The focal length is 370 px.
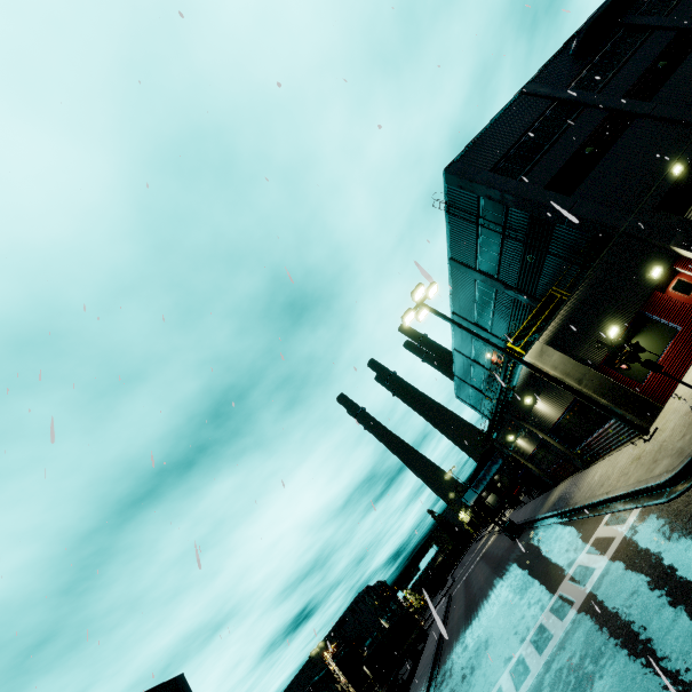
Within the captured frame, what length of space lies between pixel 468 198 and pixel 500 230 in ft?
9.35

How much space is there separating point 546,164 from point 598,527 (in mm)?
18361

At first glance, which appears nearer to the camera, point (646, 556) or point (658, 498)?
point (646, 556)

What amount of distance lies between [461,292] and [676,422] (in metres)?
21.9

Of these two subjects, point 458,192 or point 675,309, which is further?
point 458,192

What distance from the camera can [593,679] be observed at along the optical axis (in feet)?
21.6

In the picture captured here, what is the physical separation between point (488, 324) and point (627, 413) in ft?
65.6

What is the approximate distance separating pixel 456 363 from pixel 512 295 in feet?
64.9

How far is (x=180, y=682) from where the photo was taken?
33888 millimetres

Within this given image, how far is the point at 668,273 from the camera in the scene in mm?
15617

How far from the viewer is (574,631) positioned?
856 cm

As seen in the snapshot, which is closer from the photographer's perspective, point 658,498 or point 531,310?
point 658,498

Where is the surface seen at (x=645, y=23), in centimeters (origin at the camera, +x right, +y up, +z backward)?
(1924, 2053, -2281)

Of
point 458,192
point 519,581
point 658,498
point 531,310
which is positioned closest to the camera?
point 658,498

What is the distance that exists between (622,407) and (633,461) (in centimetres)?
215

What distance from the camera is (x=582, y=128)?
20580 mm

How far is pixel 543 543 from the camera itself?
18275 mm

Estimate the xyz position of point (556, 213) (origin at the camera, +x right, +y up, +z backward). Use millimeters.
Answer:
(10998, 6865, -18596)

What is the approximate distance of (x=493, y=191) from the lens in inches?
803

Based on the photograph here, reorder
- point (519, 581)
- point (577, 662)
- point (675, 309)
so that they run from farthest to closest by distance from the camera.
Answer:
1. point (519, 581)
2. point (675, 309)
3. point (577, 662)

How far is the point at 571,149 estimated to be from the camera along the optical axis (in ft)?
66.0

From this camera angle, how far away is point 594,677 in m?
6.60

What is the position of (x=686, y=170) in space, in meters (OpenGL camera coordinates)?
(17.27, 8.82, -17.98)
